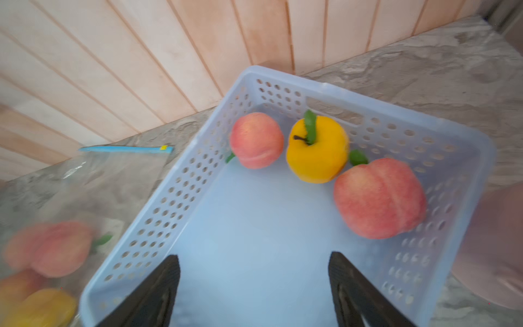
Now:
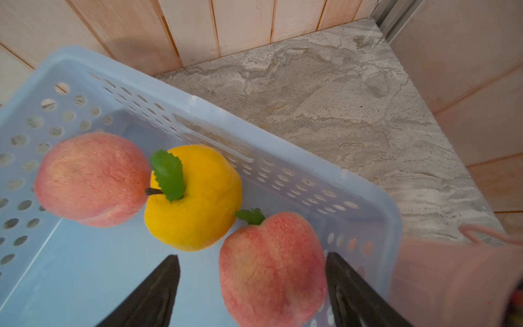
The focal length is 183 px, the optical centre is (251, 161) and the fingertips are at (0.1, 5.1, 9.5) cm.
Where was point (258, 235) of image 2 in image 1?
[367, 166]
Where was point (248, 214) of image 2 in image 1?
[358, 156]
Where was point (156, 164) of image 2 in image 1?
[306, 118]
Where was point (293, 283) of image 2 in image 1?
[397, 191]
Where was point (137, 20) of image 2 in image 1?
[276, 50]
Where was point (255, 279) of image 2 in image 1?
[367, 186]
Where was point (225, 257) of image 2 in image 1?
[342, 178]
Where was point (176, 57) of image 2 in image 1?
[292, 71]
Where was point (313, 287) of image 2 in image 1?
[413, 197]
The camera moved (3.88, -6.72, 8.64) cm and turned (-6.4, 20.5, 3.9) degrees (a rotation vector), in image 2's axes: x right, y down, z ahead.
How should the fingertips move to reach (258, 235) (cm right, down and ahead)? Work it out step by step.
Same point in image 1: (367, 166)
Lens distortion: small
Corrected for the turn = (367, 166) rotated by (6.4, -20.5, -3.9) degrees = (289, 141)
Parallax in y = 141 - 235 = -94 px
Pixels from centre = 141 - 161 = -20 px
Depth = (focal length * move down - pixels from centre * move ahead) / parallax = (183 * (-6.72) - (-20) * 8.64) / (-94) = (-1229.76 - (-172.8)) / (-94) = -1056.96 / (-94) = 11.2 cm
Right of the camera ~ 0.5 cm
Down from the camera ~ 4.3 cm
From the fingertips = (right, down, depth) - fingertips = (0.5, 4.3, 11.2) - (0.1, 5.1, 9.5) = (0.4, -0.8, 1.7) cm
Is that point where the fingertips would close? no
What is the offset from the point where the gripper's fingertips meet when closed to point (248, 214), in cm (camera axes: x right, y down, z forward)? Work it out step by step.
Same point in image 1: (358, 156)
Lens distortion: small
Corrected for the turn = (358, 156) rotated by (6.4, -20.5, -3.9) degrees = (282, 133)
Parallax in y = 133 - 214 = -81 px
Pixels from centre = 133 - 161 = -28 px
Depth = (focal length * move down - pixels from centre * move ahead) / parallax = (183 * (-6.72) - (-28) * 8.64) / (-81) = (-1229.76 - (-241.92)) / (-81) = -987.84 / (-81) = 12.2 cm
Right of the camera ~ -0.2 cm
Down from the camera ~ 3.3 cm
From the fingertips = (right, down, depth) - fingertips = (-0.2, 3.3, 12.2) - (0.1, 5.1, 9.5) = (-0.3, -1.8, 2.7) cm
Is that point where the fingertips would close? no
